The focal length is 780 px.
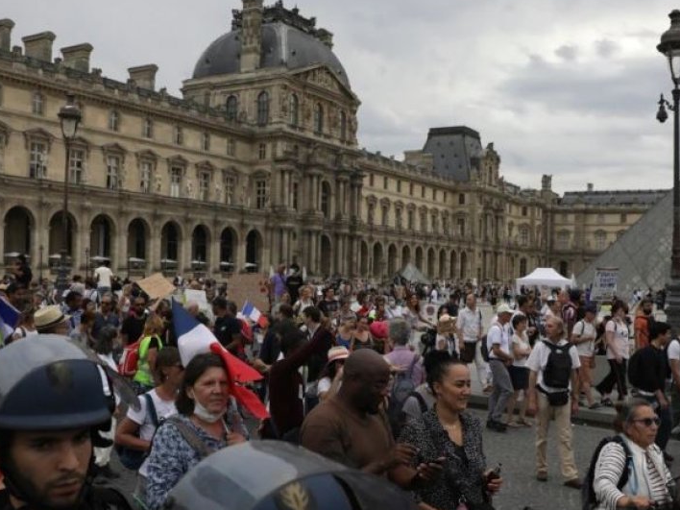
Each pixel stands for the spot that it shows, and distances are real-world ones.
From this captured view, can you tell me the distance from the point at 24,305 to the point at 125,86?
128 feet

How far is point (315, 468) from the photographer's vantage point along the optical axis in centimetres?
128

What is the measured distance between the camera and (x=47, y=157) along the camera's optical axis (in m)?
41.3

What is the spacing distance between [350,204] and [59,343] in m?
59.1

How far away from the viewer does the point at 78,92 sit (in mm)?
42316

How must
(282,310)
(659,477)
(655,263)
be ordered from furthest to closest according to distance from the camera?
(655,263) → (282,310) → (659,477)

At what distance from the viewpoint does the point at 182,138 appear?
5001cm

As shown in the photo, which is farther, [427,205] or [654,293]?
[427,205]

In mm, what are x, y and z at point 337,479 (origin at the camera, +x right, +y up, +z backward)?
(-4, -377, -1313)

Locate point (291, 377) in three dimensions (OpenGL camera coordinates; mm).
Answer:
(-333, -845, -5392)

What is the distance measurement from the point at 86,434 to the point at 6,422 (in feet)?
0.64

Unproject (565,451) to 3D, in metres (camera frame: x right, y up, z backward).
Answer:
(2.07, -1.81, -7.14)

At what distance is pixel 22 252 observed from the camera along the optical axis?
39.5 meters

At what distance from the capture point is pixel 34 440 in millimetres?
1798

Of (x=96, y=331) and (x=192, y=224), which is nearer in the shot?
(x=96, y=331)

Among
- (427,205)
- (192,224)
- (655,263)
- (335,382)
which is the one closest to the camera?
(335,382)

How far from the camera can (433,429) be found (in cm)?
367

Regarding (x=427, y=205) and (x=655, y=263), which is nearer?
(x=655, y=263)

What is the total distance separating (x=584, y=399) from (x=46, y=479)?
35.2ft

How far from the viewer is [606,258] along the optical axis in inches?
1475

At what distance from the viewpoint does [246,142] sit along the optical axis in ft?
181

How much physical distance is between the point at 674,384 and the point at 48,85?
38691 millimetres

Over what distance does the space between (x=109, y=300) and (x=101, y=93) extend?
3453cm
